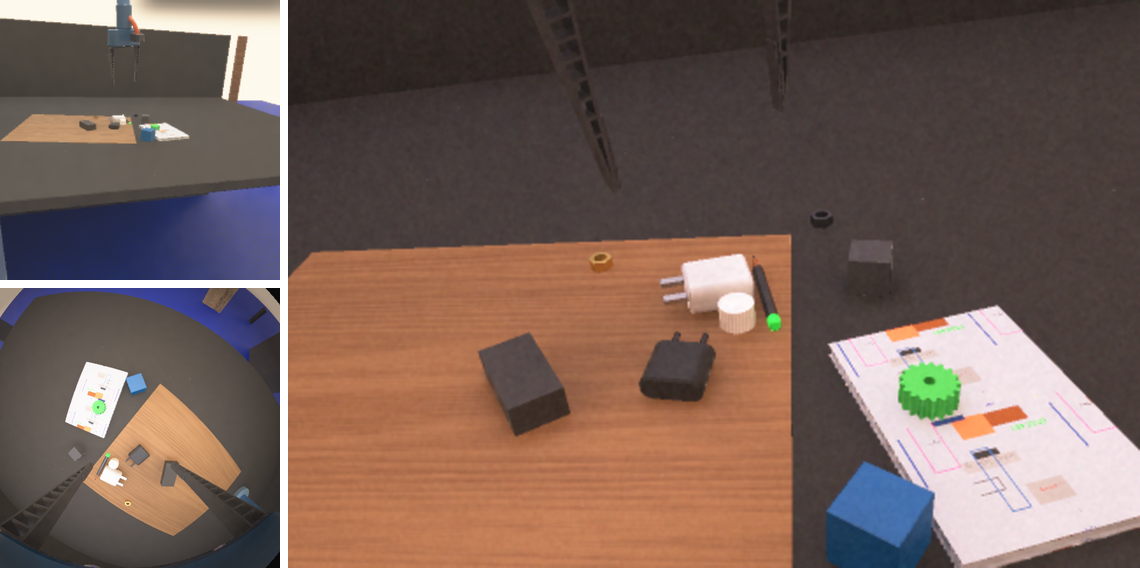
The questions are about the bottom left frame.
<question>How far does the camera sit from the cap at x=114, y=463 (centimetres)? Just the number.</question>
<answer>29.5</answer>
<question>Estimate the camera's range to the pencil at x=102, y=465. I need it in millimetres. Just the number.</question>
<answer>305</answer>
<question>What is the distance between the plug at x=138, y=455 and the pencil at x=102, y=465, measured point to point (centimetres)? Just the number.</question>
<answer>9.8</answer>
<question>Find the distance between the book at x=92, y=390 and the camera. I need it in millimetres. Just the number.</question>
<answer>285</answer>
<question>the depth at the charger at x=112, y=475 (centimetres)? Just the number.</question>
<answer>29.2</answer>
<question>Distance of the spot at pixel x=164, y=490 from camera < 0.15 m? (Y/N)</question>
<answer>N</answer>
